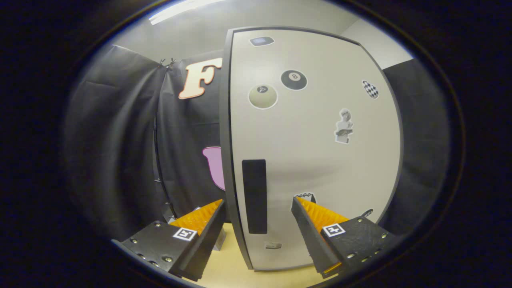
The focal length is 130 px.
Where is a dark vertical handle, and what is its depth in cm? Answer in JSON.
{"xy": [253, 166], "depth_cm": 16.8}
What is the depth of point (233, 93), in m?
0.19
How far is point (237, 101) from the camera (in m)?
0.19
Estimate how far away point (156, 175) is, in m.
0.66
